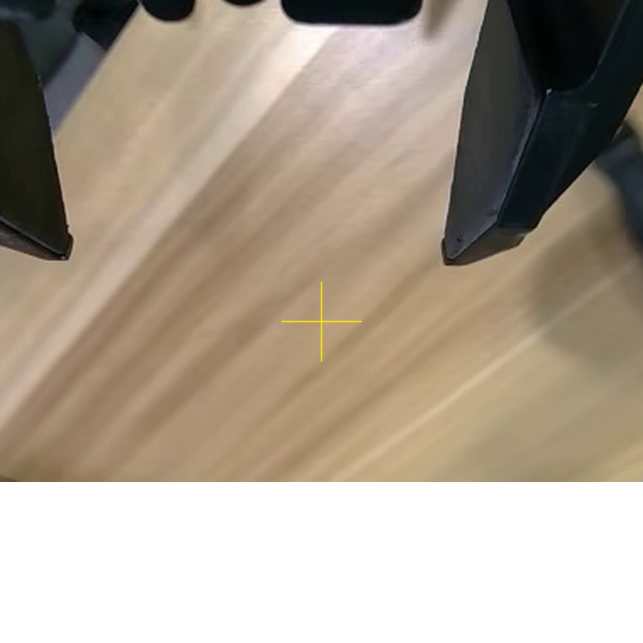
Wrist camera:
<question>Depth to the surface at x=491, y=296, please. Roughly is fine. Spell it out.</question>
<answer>Two hundred fifty-five millimetres.</answer>
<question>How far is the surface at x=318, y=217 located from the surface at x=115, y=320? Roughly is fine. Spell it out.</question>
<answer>Ninety-eight millimetres.</answer>
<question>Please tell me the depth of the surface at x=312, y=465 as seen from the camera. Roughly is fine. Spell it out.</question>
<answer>Three hundred two millimetres.</answer>
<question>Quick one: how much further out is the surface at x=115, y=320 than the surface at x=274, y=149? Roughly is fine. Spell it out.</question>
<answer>Thirty-nine millimetres.</answer>
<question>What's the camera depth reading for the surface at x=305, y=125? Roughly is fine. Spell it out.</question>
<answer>Two hundred twenty-nine millimetres.</answer>
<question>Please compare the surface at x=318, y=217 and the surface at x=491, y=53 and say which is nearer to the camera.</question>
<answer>The surface at x=491, y=53.</answer>
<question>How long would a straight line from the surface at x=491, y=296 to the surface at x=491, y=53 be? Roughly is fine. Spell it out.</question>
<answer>One hundred sixty-eight millimetres.</answer>
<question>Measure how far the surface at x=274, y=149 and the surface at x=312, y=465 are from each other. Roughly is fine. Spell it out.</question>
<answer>One hundred fifty-three millimetres.</answer>
